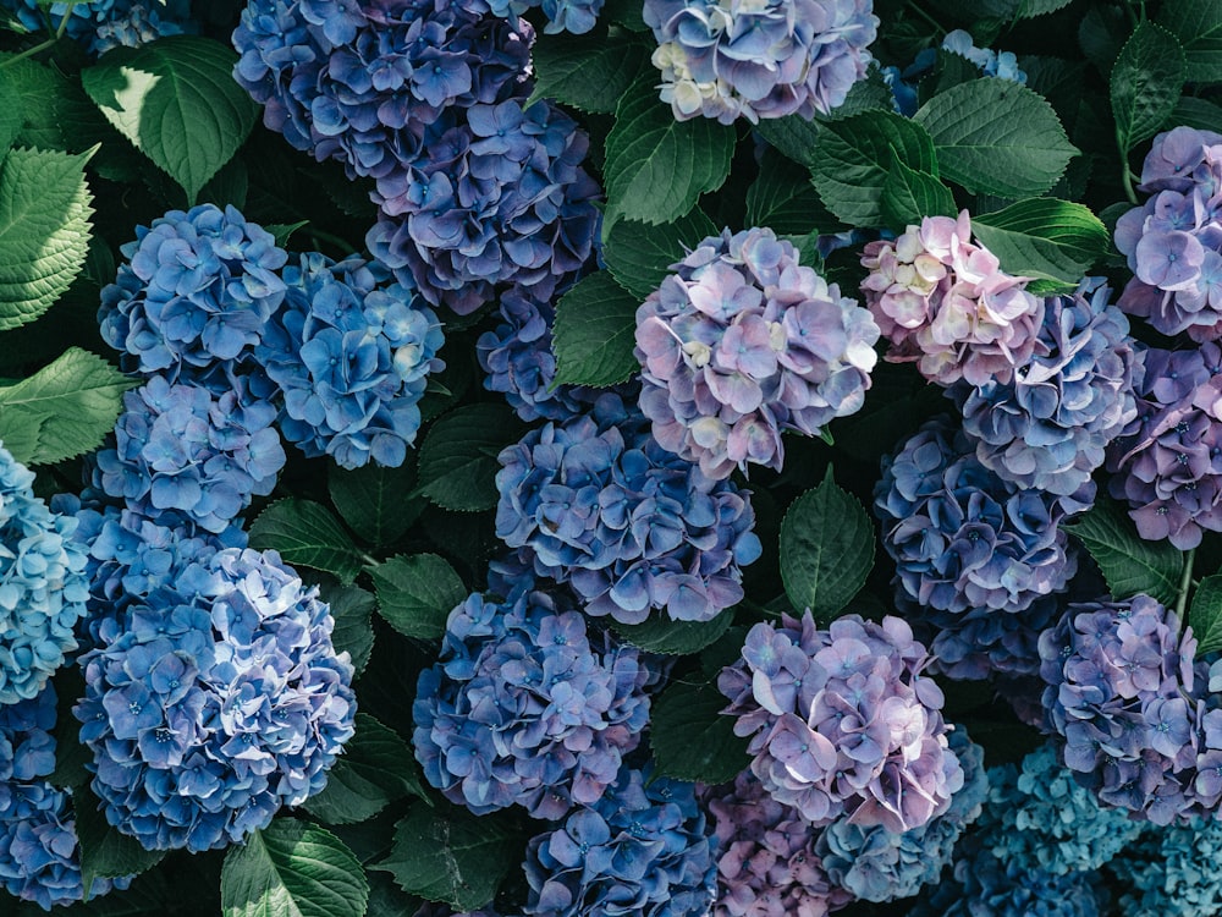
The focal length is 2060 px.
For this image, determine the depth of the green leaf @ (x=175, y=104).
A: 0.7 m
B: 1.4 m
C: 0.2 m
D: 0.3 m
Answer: B
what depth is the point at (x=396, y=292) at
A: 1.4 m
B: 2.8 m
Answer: A
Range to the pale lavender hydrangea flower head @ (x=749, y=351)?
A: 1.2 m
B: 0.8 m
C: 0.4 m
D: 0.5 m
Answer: A
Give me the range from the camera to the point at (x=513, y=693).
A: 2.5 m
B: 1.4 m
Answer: B
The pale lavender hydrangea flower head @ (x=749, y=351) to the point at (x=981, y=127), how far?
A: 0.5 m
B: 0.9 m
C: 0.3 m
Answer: C
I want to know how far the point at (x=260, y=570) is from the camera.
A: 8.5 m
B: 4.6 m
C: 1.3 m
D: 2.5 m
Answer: C
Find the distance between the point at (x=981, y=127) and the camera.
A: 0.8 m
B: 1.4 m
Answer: B
